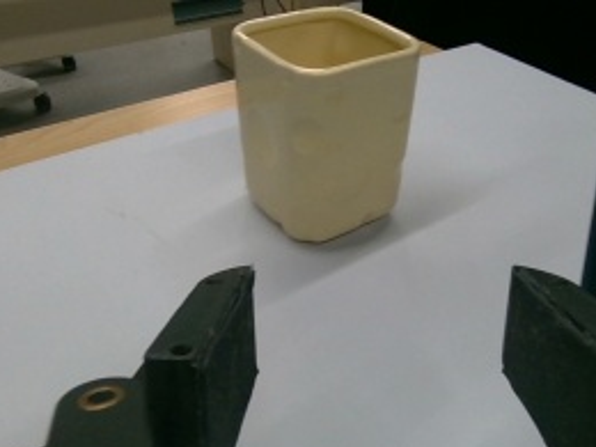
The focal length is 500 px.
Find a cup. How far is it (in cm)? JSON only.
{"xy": [317, 115], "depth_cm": 23.7}
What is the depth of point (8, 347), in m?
0.243
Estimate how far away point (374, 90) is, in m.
0.246
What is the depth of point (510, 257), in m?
0.304
